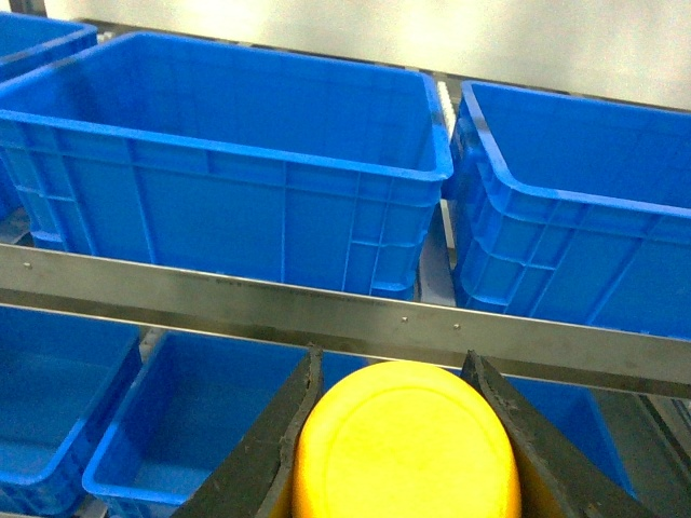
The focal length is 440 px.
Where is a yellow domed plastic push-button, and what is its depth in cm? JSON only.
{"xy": [402, 441], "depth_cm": 7.1}
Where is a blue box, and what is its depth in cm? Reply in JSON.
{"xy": [531, 196], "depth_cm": 35.4}
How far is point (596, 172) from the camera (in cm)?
63.7
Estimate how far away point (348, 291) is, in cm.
43.9
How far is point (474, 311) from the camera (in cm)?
40.3
